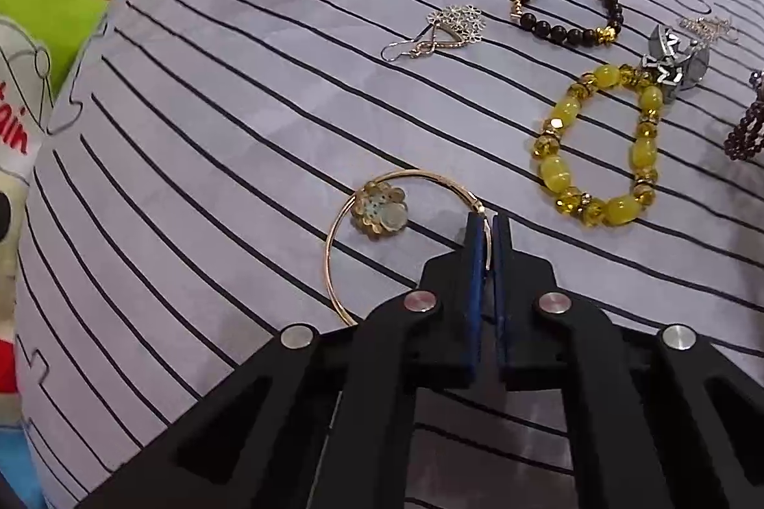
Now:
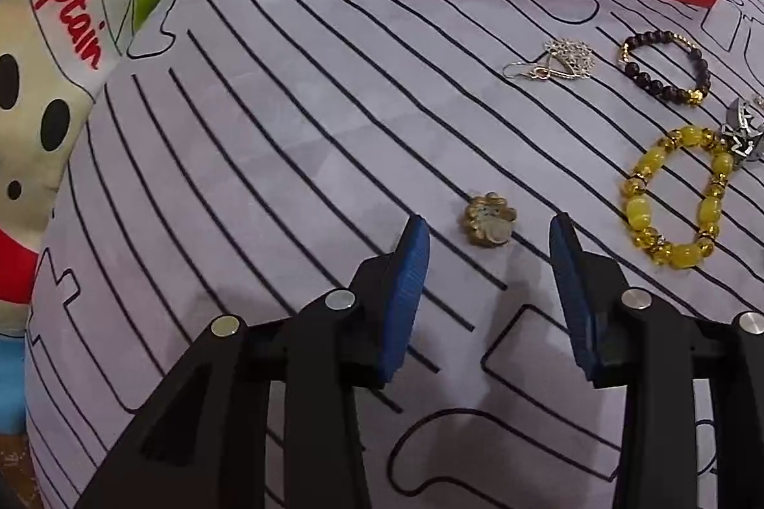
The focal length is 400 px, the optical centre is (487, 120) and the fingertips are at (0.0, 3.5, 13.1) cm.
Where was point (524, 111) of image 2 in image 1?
[411, 92]
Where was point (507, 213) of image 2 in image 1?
[394, 195]
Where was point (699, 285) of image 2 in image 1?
[646, 239]
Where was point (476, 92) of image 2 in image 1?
[357, 84]
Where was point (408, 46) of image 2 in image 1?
[285, 55]
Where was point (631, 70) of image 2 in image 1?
[527, 22]
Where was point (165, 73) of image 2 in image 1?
[77, 141]
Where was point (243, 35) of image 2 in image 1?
[137, 86]
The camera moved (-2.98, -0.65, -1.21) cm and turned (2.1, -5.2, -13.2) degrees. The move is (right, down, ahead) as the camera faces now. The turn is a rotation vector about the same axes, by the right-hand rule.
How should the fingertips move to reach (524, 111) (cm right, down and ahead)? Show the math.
Same point in image 1: (411, 92)
Lens distortion: small
Without the rotation = (411, 92) rotated by (-2.1, 5.2, 13.2) degrees = (454, 95)
Parallax in x = 454 − 524 = -70 px
Pixels from centre = 454 − 487 = -33 px
Depth = (focal length × move right − pixels from centre × move ahead) ÷ parallax = (400 × (-2.98) − (-33) × (-1.21)) ÷ (-70) = (-1192 − 39.93) ÷ (-70) = -1231.93 ÷ (-70) = 17.6 cm
Right of the camera = (x − centre x) × depth ÷ focal length = (524 − 487) × 17.6 ÷ 400 = 1.6 cm
Down from the camera = (y − centre y) × depth ÷ focal length = (111 − 120) × 17.6 ÷ 400 = -0.4 cm
From the fingertips = (right, down, depth) − fingertips = (1.6, -0.4, 17.6) − (0.0, 3.5, 13.1) = (1.6, -3.9, 4.5) cm
Between the fingers? no
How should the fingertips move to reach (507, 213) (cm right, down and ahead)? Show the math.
Same point in image 1: (394, 195)
Lens distortion: small
Without the rotation = (394, 195) rotated by (-2.1, 5.2, 13.2) degrees = (415, 190)
Parallax in x = 415 − 507 = -92 px
Pixels from centre = 415 − 487 = -72 px
Depth = (focal length × move right − pixels from centre × move ahead) ÷ parallax = (400 × (-2.98) − (-72) × (-1.21)) ÷ (-92) = (-1192 − 87.12) ÷ (-92) = -1279.12 ÷ (-92) = 13.9 cm
Right of the camera = (x − centre x) × depth ÷ focal length = (507 − 487) × 13.9 ÷ 400 = 0.7 cm
Down from the camera = (y − centre y) × depth ÷ focal length = (213 − 120) × 13.9 ÷ 400 = 3.2 cm
From the fingertips = (right, down, depth) − fingertips = (0.7, 3.2, 13.9) − (0.0, 3.5, 13.1) = (0.7, -0.3, 0.8) cm
Between the fingers? maybe
